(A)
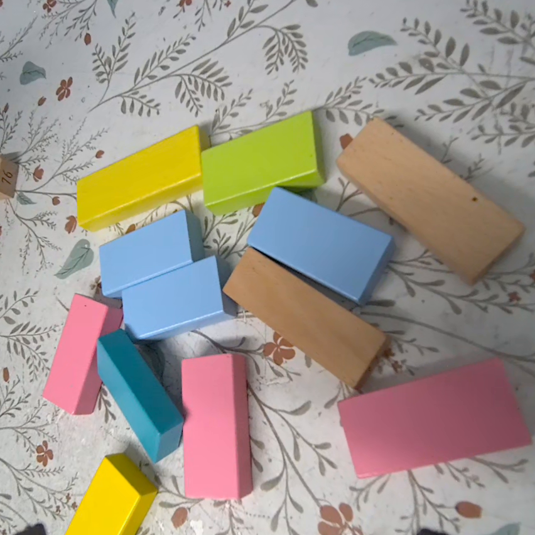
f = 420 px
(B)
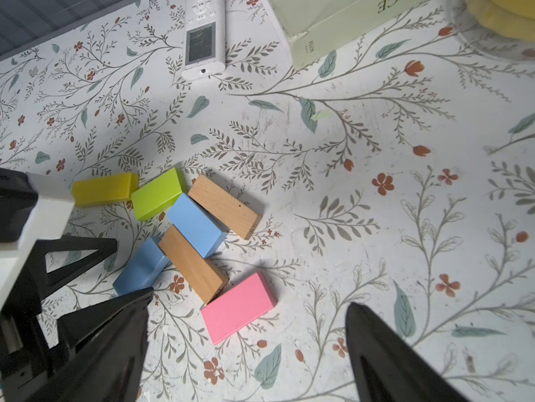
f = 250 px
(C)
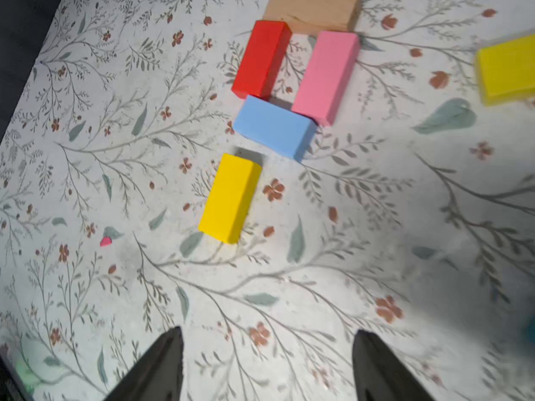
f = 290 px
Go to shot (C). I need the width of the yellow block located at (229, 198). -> 3.3 centimeters
